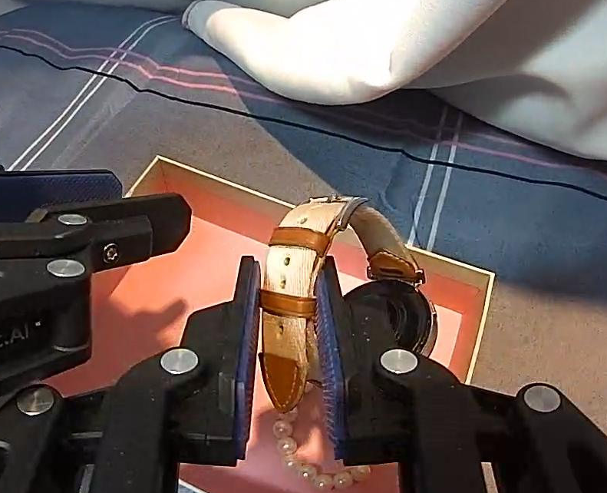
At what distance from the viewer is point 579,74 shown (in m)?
0.19

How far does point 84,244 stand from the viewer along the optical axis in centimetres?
9.7

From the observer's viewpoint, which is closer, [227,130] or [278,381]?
[278,381]

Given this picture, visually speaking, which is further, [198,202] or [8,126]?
[8,126]

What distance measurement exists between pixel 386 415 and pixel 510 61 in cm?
20.3

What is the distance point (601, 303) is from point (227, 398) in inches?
10.48

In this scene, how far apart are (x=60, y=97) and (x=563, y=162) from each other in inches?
17.01

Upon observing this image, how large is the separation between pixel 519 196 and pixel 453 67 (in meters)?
0.11

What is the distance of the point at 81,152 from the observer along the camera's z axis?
0.34 m

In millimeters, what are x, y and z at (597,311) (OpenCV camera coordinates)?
(181, 49, 253)

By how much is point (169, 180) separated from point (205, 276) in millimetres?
62

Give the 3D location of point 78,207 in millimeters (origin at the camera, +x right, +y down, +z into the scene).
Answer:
(-57, -8, 110)

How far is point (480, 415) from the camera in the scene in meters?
0.07

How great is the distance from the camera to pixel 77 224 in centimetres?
10.0

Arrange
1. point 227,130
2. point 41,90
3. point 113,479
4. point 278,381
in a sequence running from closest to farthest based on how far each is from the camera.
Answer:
point 113,479 → point 278,381 → point 227,130 → point 41,90

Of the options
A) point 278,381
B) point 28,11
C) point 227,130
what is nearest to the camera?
point 278,381

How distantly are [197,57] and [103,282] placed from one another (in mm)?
240

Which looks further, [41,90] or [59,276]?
[41,90]

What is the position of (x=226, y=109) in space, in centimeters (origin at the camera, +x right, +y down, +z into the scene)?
(-6.1, -10.7, 36.0)

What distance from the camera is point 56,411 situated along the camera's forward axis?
6.7 centimetres

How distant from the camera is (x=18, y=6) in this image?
487 mm

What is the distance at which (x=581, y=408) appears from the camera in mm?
224

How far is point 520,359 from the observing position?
24.6 centimetres
